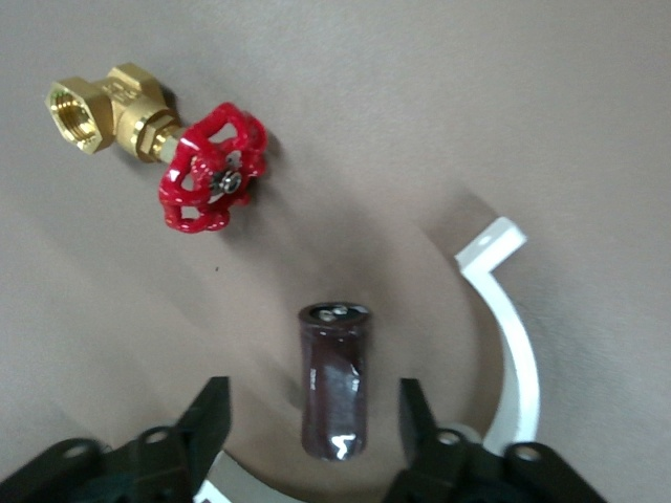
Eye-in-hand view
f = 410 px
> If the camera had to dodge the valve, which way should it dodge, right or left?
Right
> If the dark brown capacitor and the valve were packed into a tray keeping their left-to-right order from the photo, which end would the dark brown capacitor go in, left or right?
Right
